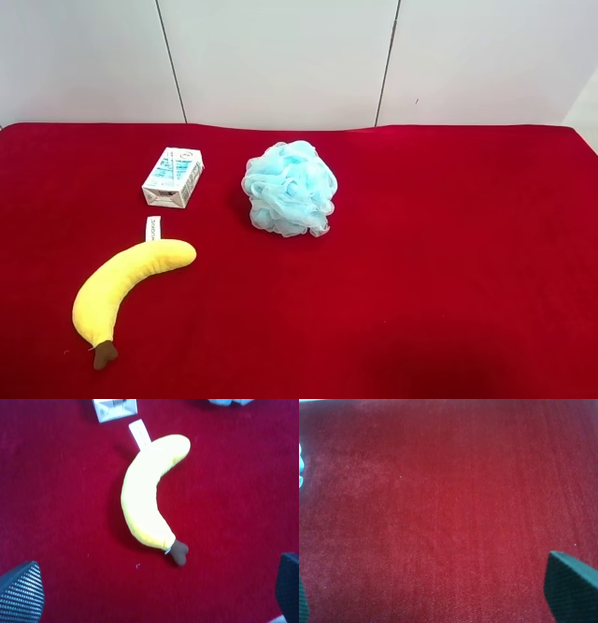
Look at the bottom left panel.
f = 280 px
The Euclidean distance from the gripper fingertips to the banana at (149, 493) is two hundred forty-seven millimetres.
